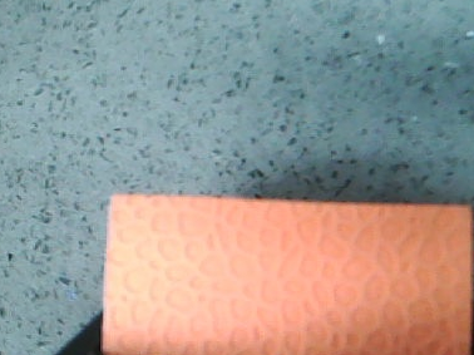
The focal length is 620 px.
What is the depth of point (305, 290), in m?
0.090
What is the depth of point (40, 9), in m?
0.209
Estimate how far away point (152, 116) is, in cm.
19.8
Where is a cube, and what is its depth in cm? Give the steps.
Pixel: (284, 329)
Edges: (101, 342), (470, 352)
Size in pixels = sqrt((470 - 101)^2 + (352 - 342)^2) = 369 px
True size: about 5.4 cm
Distance = focal length * true size / size in pixels = 620 * 5.4 / 369 = 9.1 cm
